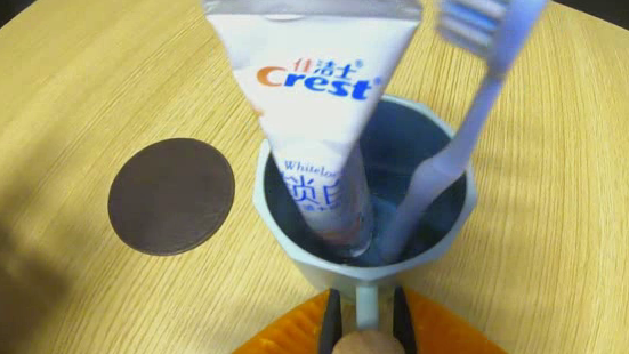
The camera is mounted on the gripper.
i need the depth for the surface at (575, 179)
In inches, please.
8.3

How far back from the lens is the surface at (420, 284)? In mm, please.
189

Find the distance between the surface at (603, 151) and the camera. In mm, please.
219

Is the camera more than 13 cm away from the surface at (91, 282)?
Yes

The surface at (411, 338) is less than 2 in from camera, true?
No

